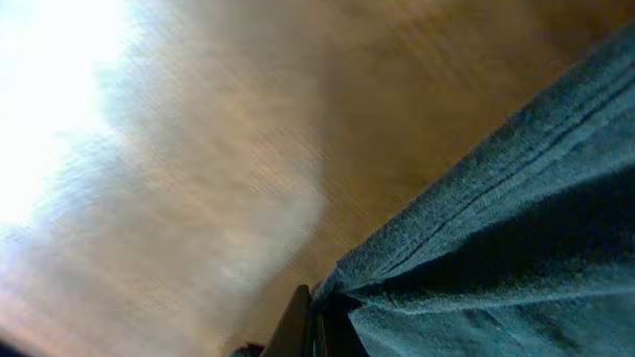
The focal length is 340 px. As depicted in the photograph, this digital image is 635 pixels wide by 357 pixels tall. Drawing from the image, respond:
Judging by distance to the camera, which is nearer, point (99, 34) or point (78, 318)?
point (99, 34)

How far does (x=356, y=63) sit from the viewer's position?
0.270 feet

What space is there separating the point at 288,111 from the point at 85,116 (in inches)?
2.66

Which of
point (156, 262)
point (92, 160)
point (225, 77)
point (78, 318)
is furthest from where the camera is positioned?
point (78, 318)

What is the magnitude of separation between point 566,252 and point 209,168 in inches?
4.29

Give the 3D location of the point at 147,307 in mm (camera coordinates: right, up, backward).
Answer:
(-81, -62, -161)

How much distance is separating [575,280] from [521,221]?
0.022 metres

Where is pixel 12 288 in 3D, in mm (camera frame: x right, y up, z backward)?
(-161, -58, -178)

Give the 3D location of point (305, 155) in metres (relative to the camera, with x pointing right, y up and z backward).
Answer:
(-0.003, 0.007, -0.099)

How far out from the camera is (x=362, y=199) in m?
0.103

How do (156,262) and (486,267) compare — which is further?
(156,262)

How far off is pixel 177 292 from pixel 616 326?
0.163 m

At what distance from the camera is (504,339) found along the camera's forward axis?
11.9 centimetres

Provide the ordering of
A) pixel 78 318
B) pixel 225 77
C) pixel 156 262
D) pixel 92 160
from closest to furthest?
pixel 225 77, pixel 92 160, pixel 156 262, pixel 78 318

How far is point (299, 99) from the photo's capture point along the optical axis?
0.295 ft

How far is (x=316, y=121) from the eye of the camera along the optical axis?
9.3 centimetres

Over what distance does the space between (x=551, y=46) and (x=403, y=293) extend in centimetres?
8.0

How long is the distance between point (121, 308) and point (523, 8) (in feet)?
0.645

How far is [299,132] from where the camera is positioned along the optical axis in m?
0.095

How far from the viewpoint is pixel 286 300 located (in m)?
0.136

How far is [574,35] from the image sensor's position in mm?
70

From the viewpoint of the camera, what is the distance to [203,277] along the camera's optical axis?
0.139 m

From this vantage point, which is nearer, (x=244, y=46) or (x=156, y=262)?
(x=244, y=46)
